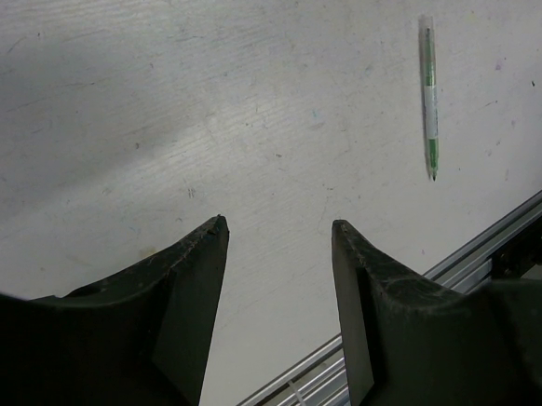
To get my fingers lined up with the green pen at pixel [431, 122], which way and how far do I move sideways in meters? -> right 0.127 meters
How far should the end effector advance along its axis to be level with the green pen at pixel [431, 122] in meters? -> about 0.164 meters
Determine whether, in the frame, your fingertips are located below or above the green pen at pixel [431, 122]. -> below
